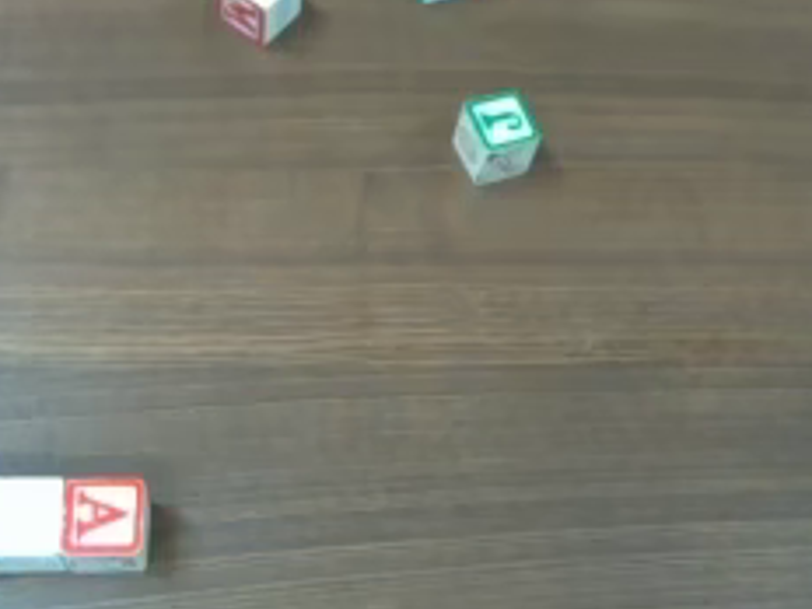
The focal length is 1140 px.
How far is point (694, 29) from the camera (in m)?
0.625
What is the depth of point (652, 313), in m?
0.546
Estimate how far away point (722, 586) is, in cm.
49.7
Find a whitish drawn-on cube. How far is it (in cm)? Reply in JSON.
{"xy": [498, 131], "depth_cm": 53.7}
